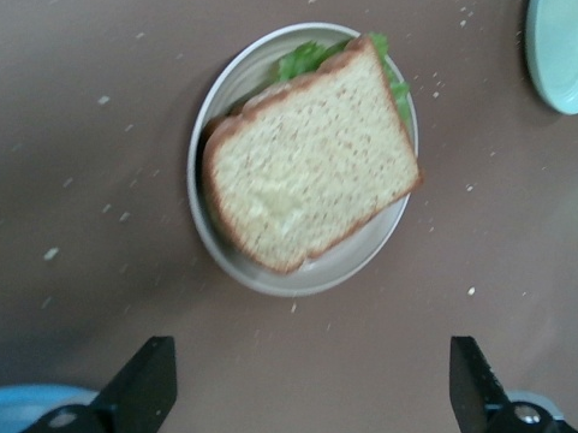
<question>Need depth of the sandwich @ x=314, y=155 from the camera.</question>
<answer>~289 mm</answer>
<question>Set the gripper width for the sandwich @ x=314, y=155: how wide is it?</question>
<answer>~112 mm</answer>
